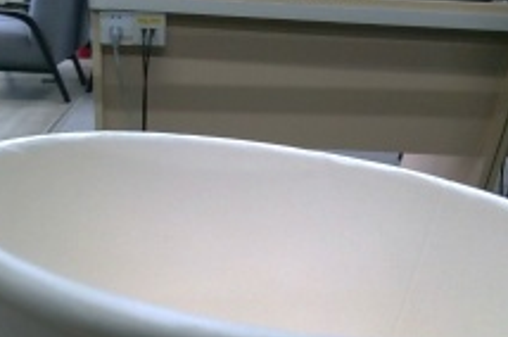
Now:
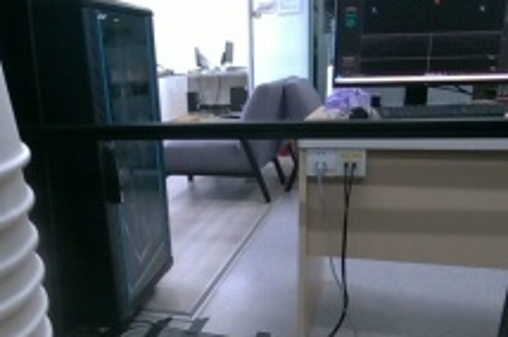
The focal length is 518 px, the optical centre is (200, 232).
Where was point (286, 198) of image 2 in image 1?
[87, 98]
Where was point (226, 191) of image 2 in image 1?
[20, 91]
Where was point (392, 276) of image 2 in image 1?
hidden
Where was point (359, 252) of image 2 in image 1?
[160, 128]
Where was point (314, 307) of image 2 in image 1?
hidden
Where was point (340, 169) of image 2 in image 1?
[138, 37]
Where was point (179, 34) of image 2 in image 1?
out of view
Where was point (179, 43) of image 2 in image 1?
out of view
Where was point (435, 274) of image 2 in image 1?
hidden
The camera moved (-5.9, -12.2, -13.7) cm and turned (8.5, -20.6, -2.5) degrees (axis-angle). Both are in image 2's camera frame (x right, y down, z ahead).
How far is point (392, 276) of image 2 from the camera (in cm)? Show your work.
Same point in image 1: hidden, so can't triangulate
Depth ≈ 226.0 cm
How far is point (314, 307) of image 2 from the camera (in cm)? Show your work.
Same point in image 1: hidden, so can't triangulate
Depth ≈ 185.1 cm
